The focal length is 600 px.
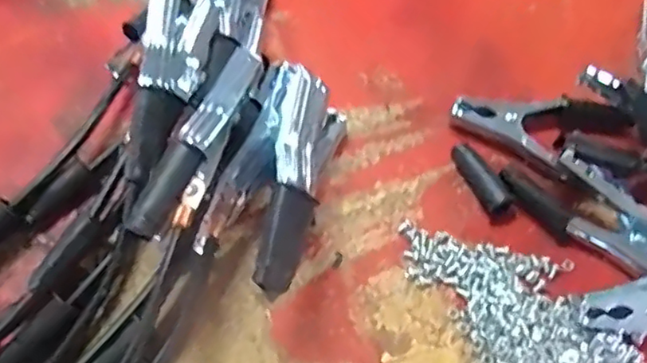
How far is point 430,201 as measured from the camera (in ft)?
1.514

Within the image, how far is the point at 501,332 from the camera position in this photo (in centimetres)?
40.9

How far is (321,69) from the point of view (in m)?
0.515

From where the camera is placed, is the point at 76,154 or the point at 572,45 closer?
the point at 76,154

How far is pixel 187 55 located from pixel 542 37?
31.7 cm

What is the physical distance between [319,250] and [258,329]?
0.233ft

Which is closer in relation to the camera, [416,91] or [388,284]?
[388,284]

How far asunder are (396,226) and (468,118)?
4.16 inches

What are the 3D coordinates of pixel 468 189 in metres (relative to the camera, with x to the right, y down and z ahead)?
(0.112, 0.006, 0.466)

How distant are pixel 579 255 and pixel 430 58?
0.210m

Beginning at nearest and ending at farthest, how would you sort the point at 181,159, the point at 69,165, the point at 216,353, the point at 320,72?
the point at 181,159 < the point at 216,353 < the point at 69,165 < the point at 320,72

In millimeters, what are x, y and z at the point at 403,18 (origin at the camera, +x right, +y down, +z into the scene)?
(74, -150, 555)

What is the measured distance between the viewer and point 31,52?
52.1cm

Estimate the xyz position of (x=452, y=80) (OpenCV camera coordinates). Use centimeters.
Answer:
(11.3, -8.8, 52.6)

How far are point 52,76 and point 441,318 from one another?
38.1 centimetres

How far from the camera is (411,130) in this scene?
491 mm

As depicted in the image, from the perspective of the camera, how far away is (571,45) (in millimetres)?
536

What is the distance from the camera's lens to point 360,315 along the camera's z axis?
42.0 centimetres

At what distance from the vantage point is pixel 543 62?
0.531 m

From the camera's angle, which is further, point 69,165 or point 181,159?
point 69,165

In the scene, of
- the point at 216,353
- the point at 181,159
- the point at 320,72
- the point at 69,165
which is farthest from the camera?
the point at 320,72

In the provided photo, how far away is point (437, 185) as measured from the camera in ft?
1.537

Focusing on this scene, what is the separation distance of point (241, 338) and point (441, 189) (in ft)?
0.613
